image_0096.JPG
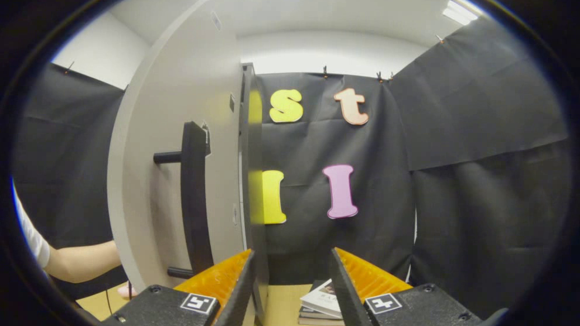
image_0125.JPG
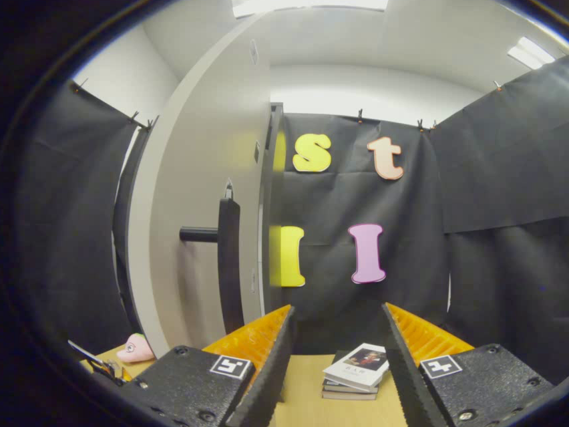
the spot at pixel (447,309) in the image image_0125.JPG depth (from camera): 26 inches.
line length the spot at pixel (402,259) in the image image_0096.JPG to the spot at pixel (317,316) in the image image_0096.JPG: 24 inches.
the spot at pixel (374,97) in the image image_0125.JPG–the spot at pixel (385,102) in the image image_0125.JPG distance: 3 inches.
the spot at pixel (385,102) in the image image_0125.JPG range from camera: 40 inches.
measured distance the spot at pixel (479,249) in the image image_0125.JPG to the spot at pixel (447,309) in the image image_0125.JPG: 14 inches.
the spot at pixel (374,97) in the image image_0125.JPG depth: 40 inches.
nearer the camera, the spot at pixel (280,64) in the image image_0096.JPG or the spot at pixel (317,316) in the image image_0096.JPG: The spot at pixel (317,316) in the image image_0096.JPG.
